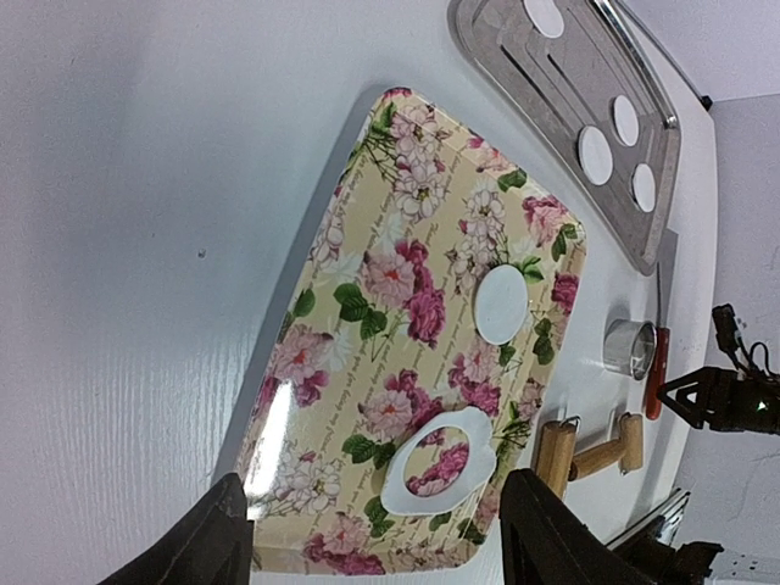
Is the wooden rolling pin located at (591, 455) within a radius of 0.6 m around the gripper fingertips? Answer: Yes.
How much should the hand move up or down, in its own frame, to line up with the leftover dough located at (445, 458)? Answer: The gripper's vertical error to the leftover dough located at (445, 458), expressed in its own frame, is 0.139 m down.
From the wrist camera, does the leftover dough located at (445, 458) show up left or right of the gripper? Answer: My answer: right.
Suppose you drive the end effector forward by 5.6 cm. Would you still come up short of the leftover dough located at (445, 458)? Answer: Yes.
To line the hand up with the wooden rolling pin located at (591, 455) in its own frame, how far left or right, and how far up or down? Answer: It's 0.205 m right and 0.209 m down in the gripper's frame.
